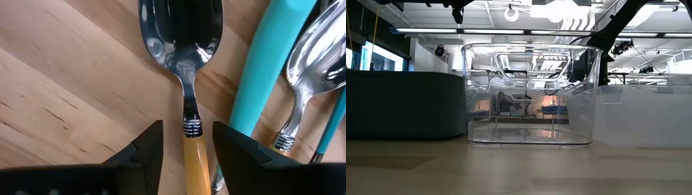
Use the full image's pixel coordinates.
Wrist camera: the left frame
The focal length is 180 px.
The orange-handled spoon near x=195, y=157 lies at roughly 10.4 centimetres from the camera.
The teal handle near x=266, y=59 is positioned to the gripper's right.
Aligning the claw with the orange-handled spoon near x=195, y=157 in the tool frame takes 0.1 centimetres to the right and 1.5 centimetres down.
